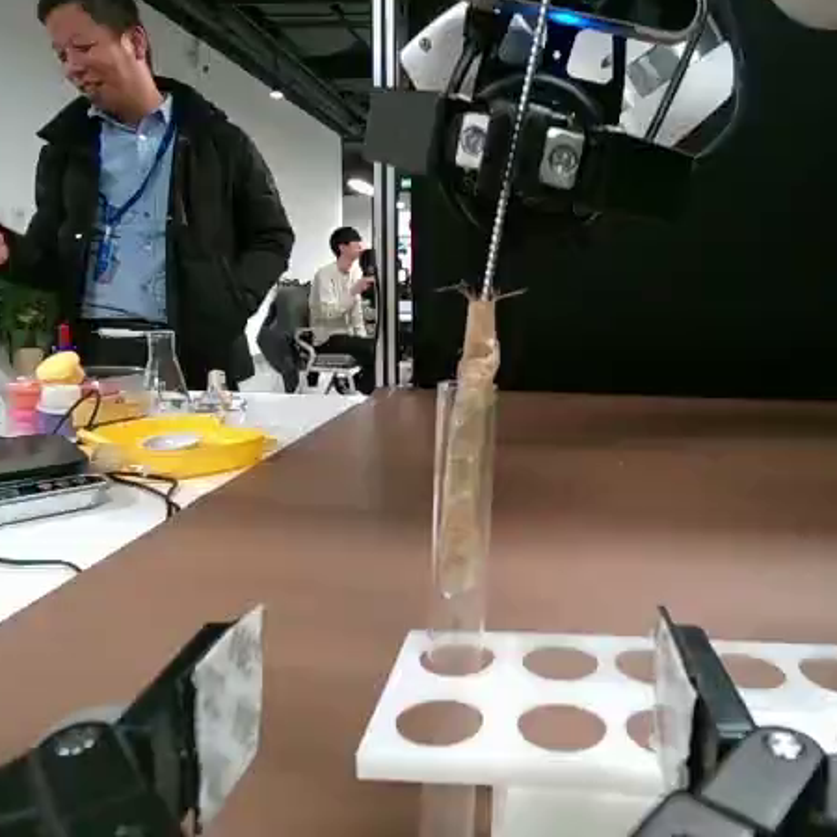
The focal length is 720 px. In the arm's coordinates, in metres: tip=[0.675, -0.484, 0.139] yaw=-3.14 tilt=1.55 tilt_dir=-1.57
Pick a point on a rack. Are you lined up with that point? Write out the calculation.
Rack: pixel (521, 715)
Spot straight below the gripper: below the picture
Gap right in the picture ~ 0.014 m
Gap up in the picture ~ 0.035 m
Picture right, in the arm's axes = (cos(yaw), sin(yaw)) = (cos(-3.14), sin(-3.14)) = (-1.000, -0.002)
Picture up, in the arm's axes = (-sin(yaw), cos(yaw)) = (0.002, -1.000)
Move = gap right * picture right + gap up * picture up = 0.014 * (-1.000, -0.002) + 0.035 * (0.002, -1.000) = (-0.014, -0.035) m
Goal = tip + move = (0.675, -0.484) + (-0.014, -0.035) = (0.661, -0.519) m
Length of the move = sqrt((-0.014)**2 + (-0.035)**2) = 0.038 m
Lined up (within 0.02 m)? 0.038 >= 0.02, so no
